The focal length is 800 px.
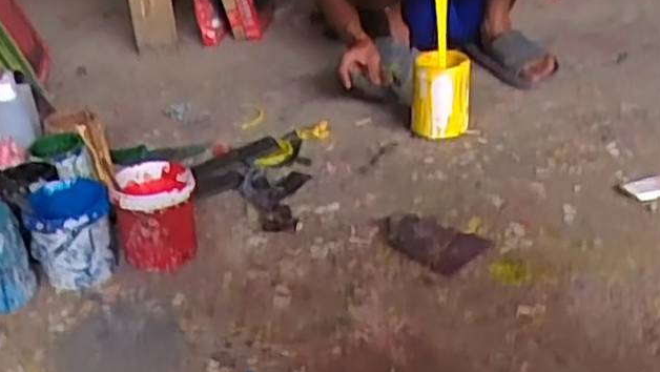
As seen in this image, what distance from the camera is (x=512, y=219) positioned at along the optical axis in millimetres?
1156

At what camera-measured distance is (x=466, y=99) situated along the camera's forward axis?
1391mm

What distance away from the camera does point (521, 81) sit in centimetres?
147.0

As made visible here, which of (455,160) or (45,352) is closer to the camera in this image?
(45,352)

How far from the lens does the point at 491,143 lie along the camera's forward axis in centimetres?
131.0

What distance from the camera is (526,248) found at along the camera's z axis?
1.090 meters

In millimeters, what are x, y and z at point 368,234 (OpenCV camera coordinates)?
(54, 70, 1155)

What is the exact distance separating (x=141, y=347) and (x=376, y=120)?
22.73 inches

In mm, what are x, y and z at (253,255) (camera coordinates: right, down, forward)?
(-108, 99, 1131)

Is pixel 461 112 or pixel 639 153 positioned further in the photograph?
pixel 461 112

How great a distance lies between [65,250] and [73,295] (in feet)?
0.219

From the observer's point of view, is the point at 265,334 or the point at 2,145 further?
the point at 2,145

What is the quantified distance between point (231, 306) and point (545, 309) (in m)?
0.385

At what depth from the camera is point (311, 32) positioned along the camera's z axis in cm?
173.1

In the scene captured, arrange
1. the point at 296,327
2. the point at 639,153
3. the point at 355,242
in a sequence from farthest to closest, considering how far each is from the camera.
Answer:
1. the point at 639,153
2. the point at 355,242
3. the point at 296,327

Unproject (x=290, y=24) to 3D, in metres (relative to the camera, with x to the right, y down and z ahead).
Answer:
(-0.088, -0.355, 1.780)

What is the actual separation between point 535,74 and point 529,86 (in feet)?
0.079

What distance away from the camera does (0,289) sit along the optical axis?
103.7 centimetres

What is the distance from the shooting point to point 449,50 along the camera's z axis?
4.524ft

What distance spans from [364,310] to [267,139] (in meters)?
0.428

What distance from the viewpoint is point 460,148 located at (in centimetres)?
131.9

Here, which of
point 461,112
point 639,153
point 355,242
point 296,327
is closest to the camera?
point 296,327

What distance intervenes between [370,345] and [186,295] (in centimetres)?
28.0
